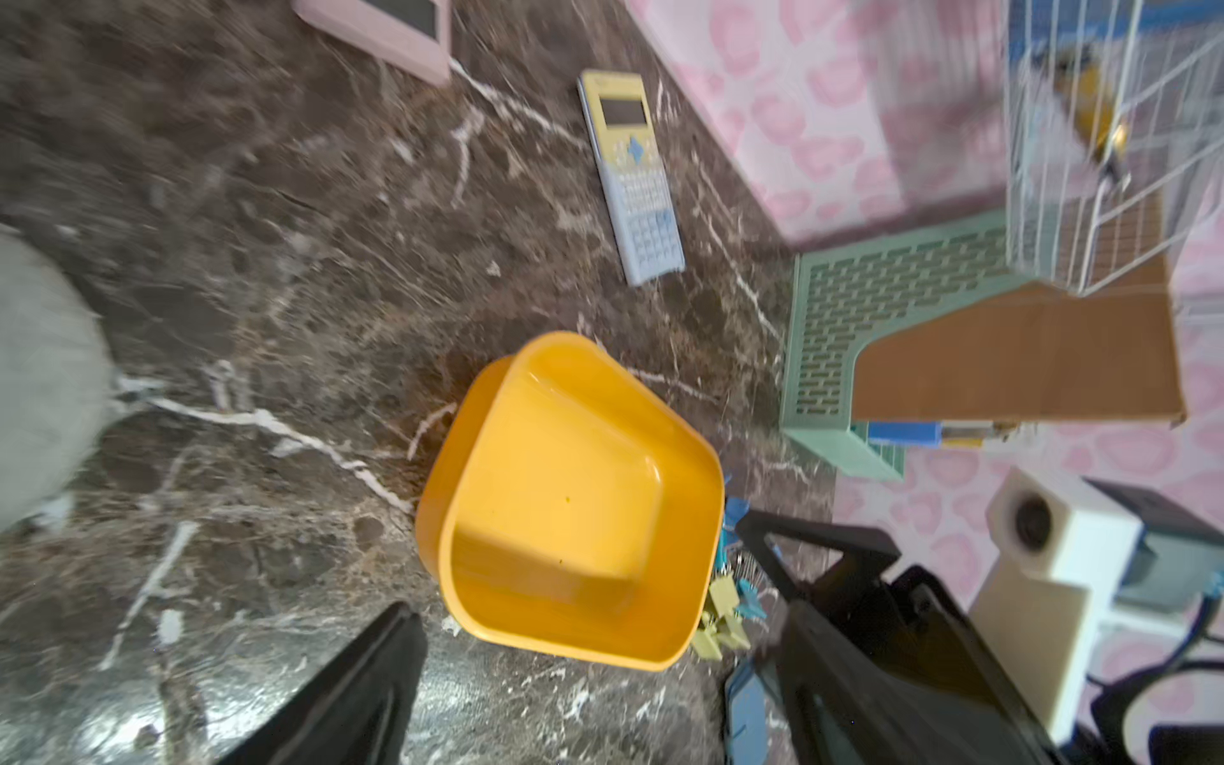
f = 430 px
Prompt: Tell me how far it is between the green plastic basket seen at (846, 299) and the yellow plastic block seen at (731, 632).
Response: 44.7 cm

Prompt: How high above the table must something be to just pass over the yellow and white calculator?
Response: 1.7 cm

